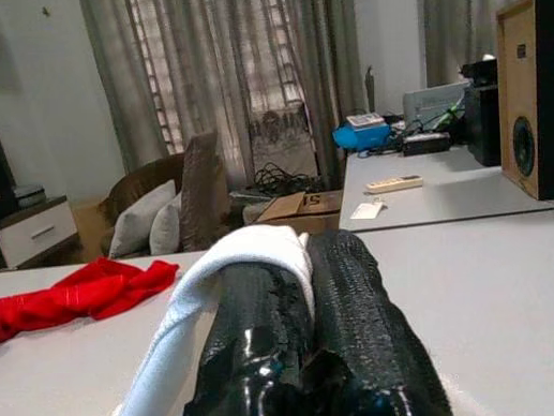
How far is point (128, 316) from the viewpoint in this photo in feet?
2.20

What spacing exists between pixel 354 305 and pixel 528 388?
0.40 m

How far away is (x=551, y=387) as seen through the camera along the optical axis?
37.6 centimetres

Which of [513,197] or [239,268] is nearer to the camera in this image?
[239,268]

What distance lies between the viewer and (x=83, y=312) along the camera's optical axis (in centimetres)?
69.3

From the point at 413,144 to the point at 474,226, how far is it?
0.64 meters

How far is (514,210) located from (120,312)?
71.3 centimetres

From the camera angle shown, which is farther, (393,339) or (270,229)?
(270,229)

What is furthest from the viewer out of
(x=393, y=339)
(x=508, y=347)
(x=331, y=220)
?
(x=331, y=220)

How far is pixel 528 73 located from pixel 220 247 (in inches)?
34.11

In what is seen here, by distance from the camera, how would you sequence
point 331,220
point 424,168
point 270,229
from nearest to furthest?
point 270,229, point 424,168, point 331,220

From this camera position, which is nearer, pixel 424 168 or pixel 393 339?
pixel 393 339

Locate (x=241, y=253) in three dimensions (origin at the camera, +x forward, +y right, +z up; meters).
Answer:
(0.078, -0.006, -0.008)

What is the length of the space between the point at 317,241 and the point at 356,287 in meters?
0.02

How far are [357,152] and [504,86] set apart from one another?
67.4 centimetres

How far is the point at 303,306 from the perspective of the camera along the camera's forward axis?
0.226 ft

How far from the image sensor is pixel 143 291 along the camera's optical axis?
728 mm

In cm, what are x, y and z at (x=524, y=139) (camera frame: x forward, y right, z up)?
(82.8, 47.3, 13.0)

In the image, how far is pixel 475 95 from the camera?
1.10 meters

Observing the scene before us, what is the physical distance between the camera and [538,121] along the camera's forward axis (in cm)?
75.7

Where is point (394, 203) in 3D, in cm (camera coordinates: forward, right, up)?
(95.2, 25.9, 1.0)

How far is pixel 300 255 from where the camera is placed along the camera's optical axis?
0.08m

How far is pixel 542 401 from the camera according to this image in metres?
0.36
